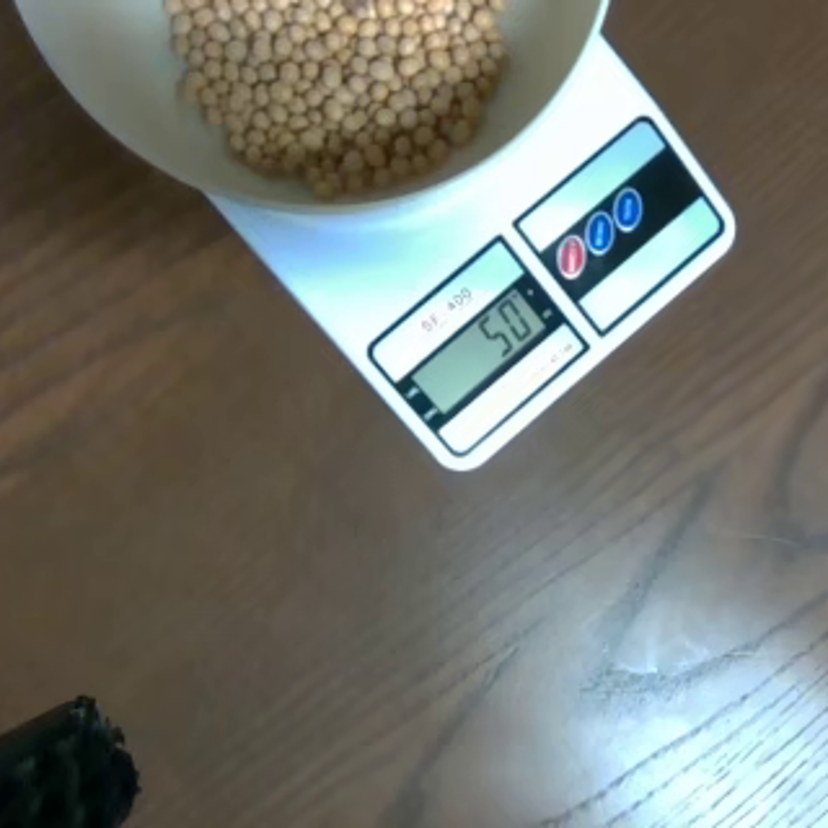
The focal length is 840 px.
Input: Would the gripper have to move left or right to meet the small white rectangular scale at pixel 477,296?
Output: left
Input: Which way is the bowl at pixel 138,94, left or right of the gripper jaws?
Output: left
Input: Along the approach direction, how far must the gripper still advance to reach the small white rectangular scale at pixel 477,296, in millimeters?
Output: 242
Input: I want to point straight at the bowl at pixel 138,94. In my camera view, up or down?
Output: up
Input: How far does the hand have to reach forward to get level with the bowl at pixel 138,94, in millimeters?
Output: 208
